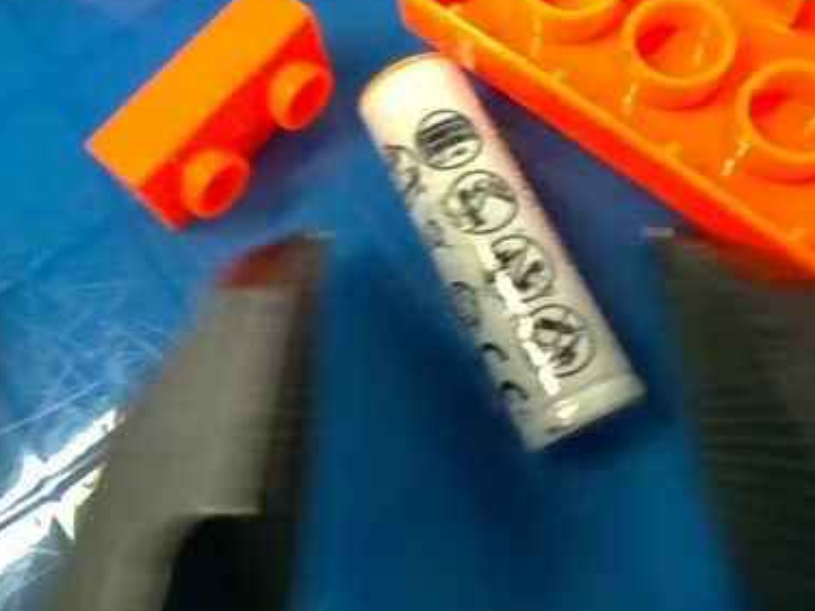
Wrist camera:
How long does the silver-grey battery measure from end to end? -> 2.0 inches
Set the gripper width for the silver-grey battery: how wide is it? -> 0.6 inches
